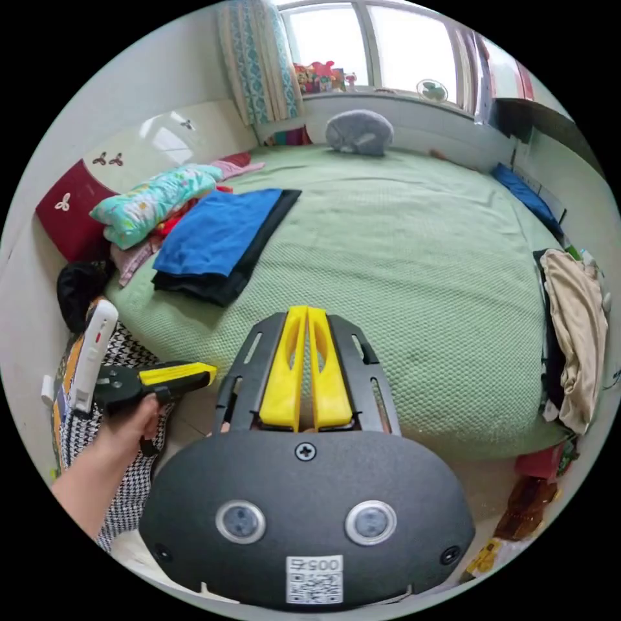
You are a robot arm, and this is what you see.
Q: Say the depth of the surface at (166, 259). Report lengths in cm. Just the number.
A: 31.5
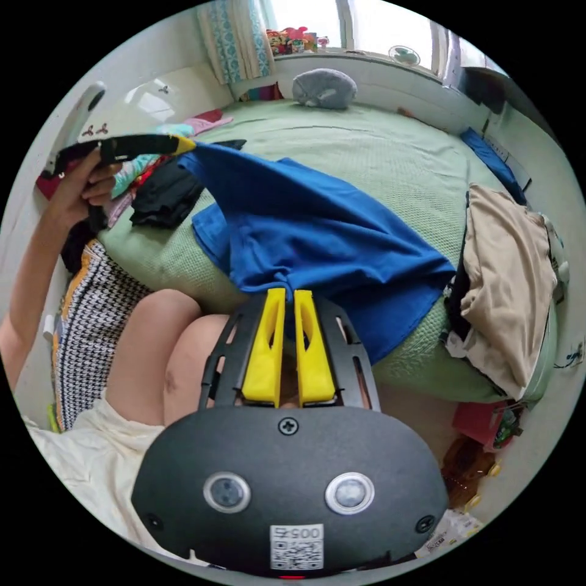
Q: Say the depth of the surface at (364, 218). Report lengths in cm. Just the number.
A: 22.1
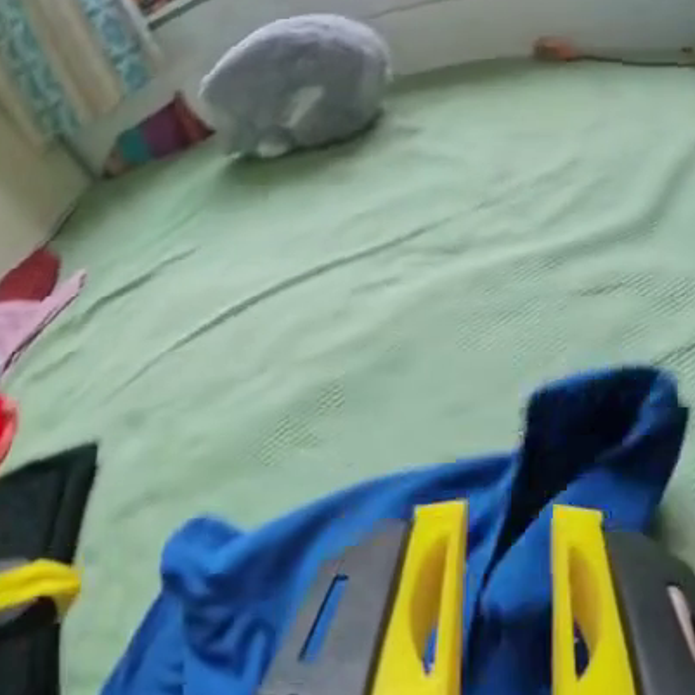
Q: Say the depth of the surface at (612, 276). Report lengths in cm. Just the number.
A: 43.6
